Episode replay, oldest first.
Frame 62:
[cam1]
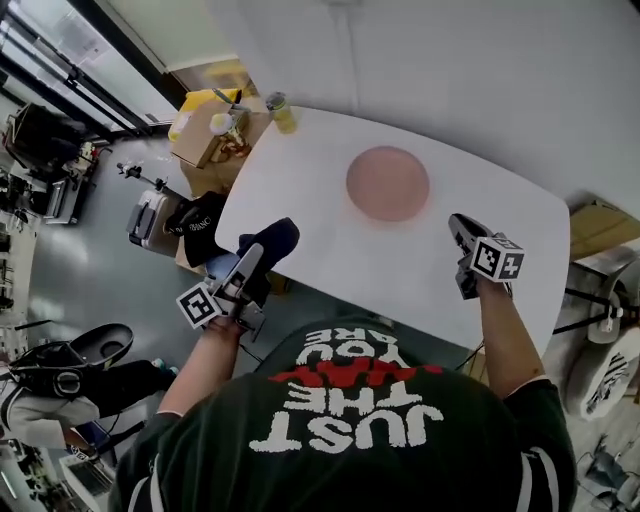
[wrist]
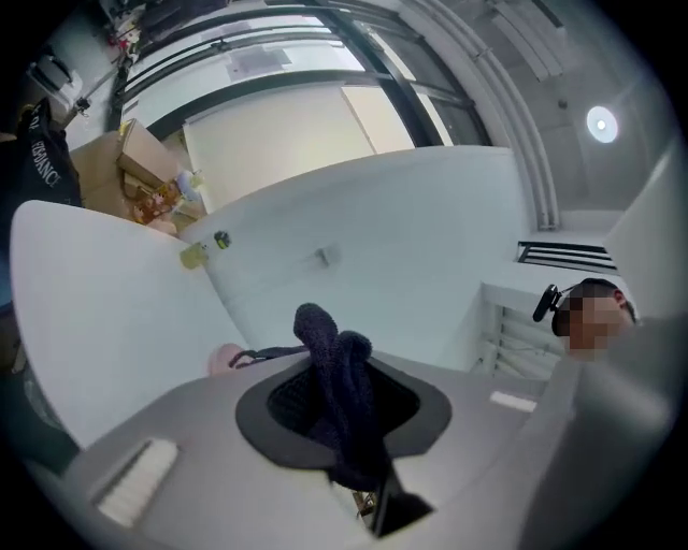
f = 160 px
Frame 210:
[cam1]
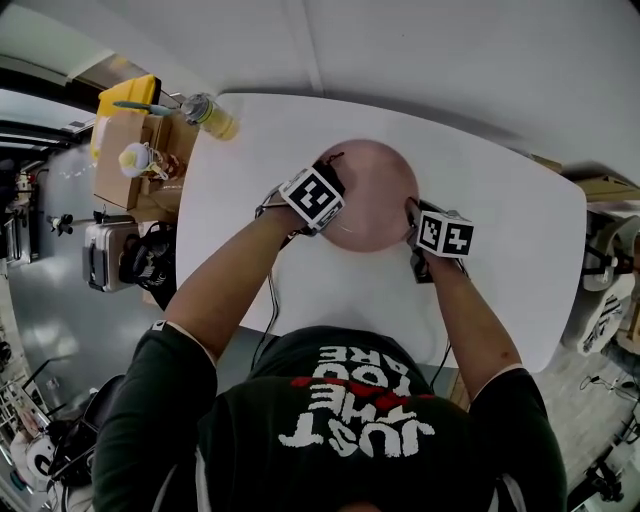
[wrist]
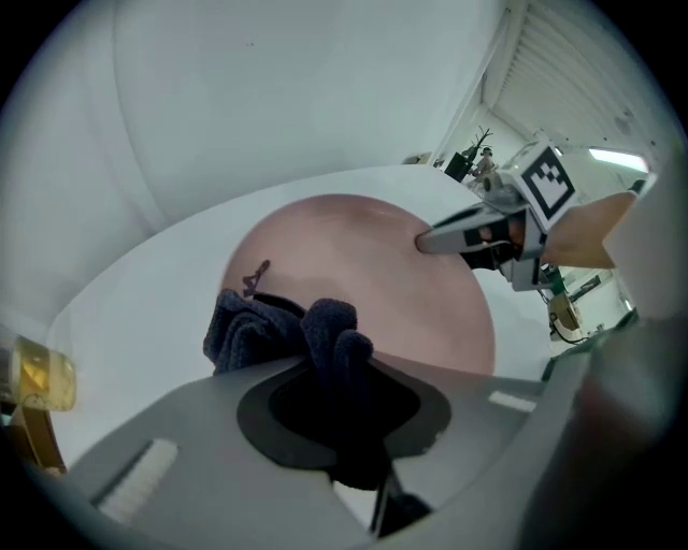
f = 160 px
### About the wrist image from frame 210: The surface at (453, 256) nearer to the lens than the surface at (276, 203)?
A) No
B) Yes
B)

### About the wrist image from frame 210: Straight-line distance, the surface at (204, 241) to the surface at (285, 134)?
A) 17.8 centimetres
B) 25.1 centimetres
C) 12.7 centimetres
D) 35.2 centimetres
B)

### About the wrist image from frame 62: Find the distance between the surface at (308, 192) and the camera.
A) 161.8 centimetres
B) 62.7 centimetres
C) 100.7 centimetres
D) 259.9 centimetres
B)

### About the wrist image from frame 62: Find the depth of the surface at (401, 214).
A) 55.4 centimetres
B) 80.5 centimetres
B)

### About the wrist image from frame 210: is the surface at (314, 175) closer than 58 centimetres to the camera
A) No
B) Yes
B)

